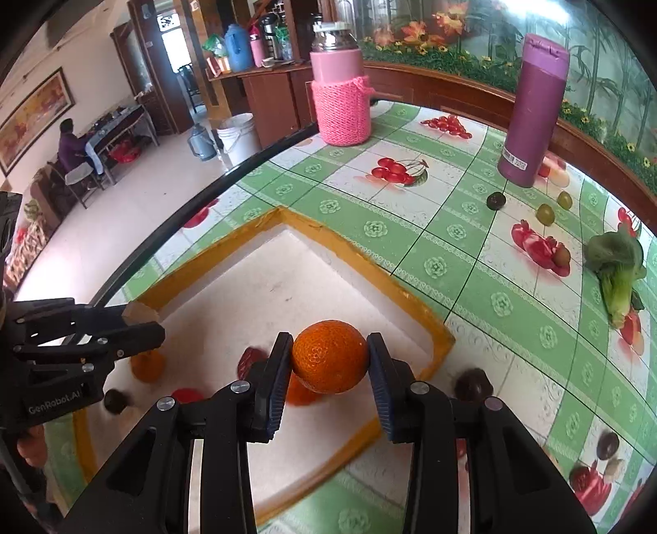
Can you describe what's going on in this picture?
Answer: A black robotic gripper holds an orange above a white tray with a yellowish-brown rim on a table with a green and white patterned cover, with scattered fruits, a leafy green vegetable and two bottles around it, while a person sits at another table in the background.
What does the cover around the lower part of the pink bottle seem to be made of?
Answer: It looks like it is knitted or crocheted from pink yarn.
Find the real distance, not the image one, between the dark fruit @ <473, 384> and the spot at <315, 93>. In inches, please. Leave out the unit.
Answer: 14.3
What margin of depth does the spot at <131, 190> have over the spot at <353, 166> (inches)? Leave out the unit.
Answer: 67.0
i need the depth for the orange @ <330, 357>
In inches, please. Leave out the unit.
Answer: 4.0
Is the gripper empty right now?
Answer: No, it's holding an orange.
